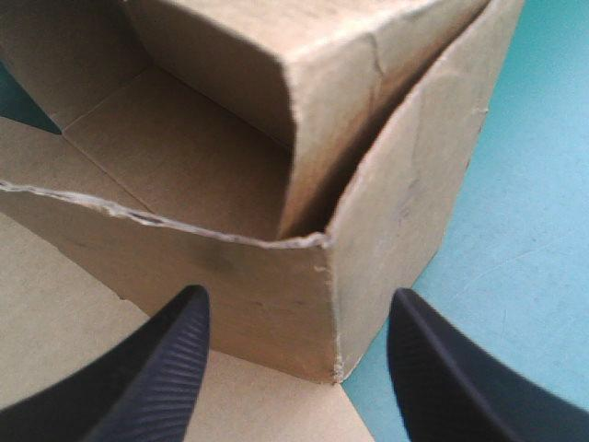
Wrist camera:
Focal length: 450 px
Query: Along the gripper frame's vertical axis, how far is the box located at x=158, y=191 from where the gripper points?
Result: For the arm to point straight at the box located at x=158, y=191, its up/down shift in the end effector's frame is 2.9 cm down.
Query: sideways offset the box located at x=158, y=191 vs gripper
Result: Roughly 9.2 cm left for the box located at x=158, y=191.
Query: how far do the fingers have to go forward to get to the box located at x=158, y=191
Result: It's 18.4 cm.
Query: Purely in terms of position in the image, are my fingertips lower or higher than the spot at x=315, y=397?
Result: In the image, the fingertips appear higher than the spot at x=315, y=397.
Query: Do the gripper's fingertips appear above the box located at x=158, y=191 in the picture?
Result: No.
